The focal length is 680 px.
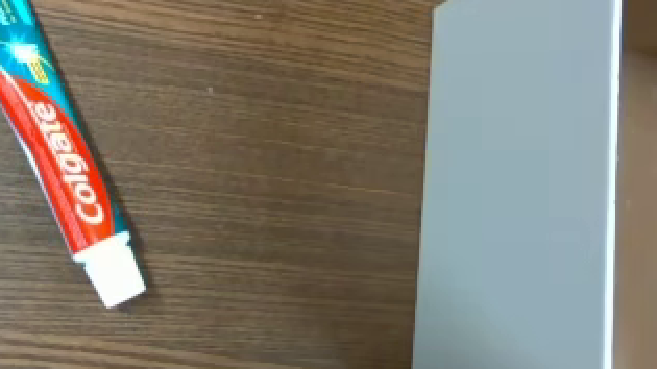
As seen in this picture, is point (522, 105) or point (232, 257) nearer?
point (522, 105)

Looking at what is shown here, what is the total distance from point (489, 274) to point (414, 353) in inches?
2.39

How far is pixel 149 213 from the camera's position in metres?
0.254

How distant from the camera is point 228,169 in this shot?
0.267 metres

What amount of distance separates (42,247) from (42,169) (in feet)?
0.104

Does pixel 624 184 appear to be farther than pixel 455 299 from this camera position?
Yes

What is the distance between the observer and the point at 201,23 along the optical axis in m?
0.270

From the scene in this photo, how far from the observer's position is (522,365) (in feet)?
0.734

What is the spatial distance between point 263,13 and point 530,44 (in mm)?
104

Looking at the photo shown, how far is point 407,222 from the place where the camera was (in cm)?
29.4

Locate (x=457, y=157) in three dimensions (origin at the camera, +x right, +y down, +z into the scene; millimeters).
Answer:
(49, -10, 276)

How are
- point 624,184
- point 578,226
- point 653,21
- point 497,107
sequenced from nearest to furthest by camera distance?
point 578,226 → point 497,107 → point 653,21 → point 624,184

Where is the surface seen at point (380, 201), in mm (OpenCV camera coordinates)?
(20, 7, 290)

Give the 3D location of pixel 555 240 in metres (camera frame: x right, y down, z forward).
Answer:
(0.067, 0.017, 0.217)

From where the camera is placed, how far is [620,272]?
0.327 metres

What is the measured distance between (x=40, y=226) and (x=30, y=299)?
0.089 feet

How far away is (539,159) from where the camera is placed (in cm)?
22.9

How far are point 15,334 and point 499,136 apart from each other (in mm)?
188

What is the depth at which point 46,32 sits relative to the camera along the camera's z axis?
0.809 ft

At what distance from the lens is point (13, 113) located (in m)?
0.224

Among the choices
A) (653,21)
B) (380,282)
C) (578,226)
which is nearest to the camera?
(578,226)

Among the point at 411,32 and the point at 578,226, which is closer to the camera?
the point at 578,226

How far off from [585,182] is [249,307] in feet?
0.418
